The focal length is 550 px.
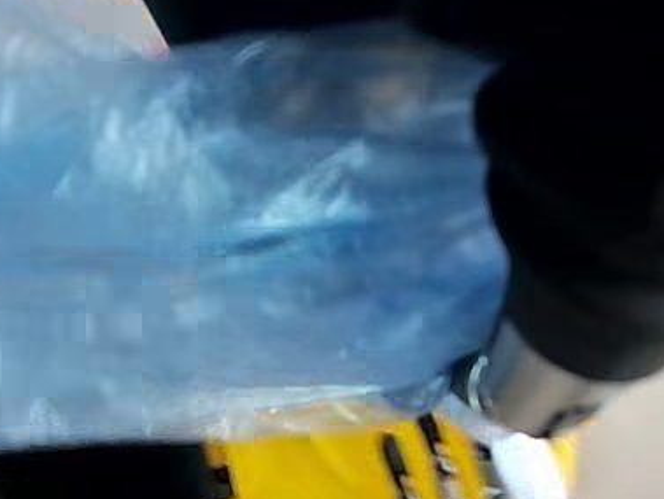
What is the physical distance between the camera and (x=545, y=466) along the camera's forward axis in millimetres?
141

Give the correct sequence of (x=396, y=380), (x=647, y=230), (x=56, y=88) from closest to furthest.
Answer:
(x=647, y=230) < (x=396, y=380) < (x=56, y=88)

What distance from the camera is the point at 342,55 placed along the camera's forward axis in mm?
115

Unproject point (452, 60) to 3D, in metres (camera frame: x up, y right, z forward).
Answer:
(0.034, 0.022, 0.102)

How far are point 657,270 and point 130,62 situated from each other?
133 millimetres

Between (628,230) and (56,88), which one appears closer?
(628,230)

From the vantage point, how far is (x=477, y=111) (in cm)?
6.8

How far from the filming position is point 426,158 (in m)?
0.109

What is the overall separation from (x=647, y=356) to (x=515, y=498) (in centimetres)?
10.0

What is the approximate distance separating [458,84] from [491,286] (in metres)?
0.038

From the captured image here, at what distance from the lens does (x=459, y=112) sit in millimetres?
103

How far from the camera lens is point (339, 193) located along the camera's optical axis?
0.376 ft

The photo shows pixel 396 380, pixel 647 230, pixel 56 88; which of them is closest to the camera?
pixel 647 230

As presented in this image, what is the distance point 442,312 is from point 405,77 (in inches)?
1.81

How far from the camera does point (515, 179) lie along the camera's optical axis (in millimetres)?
62

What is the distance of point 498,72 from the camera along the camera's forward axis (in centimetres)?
6.3

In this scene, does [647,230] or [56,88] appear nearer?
[647,230]

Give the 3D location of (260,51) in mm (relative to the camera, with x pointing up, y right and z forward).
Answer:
(41, -14, 126)

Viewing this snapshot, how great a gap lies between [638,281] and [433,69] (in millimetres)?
64

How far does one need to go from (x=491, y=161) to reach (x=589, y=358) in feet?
0.094

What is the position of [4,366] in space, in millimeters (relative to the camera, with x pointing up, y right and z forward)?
(-25, -66, 124)

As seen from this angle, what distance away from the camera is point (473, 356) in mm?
92
